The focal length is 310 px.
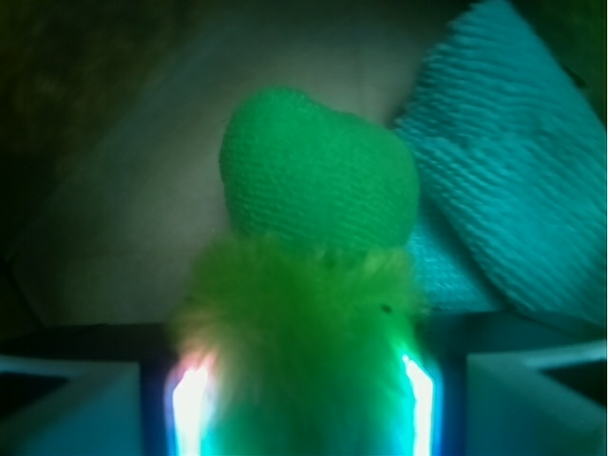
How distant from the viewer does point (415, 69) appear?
106 mm

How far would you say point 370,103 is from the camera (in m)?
0.103
